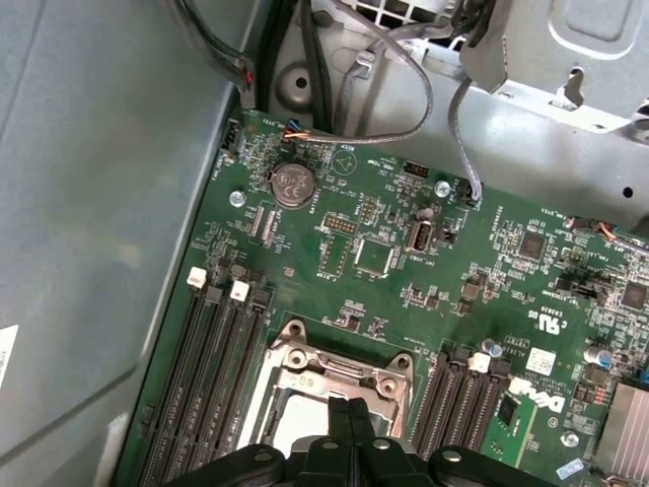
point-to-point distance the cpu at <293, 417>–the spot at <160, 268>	0.093 metres
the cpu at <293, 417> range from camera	0.189 metres
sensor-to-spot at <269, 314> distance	0.198 metres
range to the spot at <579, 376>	0.200 metres
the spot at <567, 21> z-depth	0.116 metres
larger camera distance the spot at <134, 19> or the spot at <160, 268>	the spot at <160, 268>
